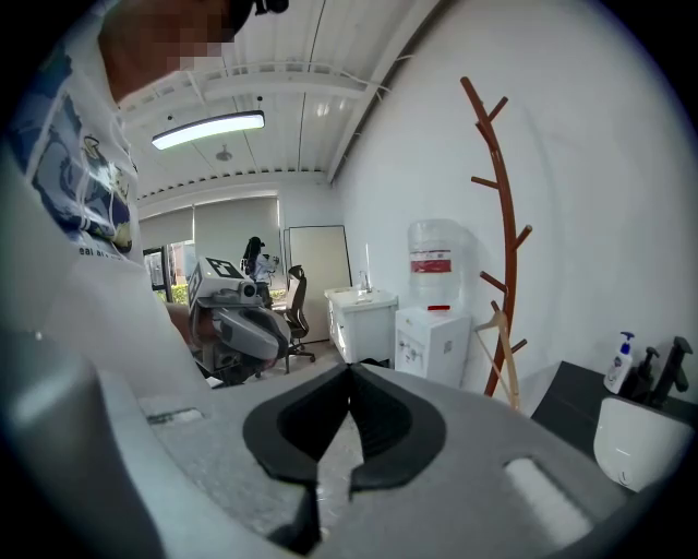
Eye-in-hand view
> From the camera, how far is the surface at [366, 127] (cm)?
145 centimetres.
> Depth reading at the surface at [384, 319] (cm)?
138 centimetres.
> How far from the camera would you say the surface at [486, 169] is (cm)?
53 centimetres.
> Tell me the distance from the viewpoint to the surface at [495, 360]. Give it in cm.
38 centimetres.
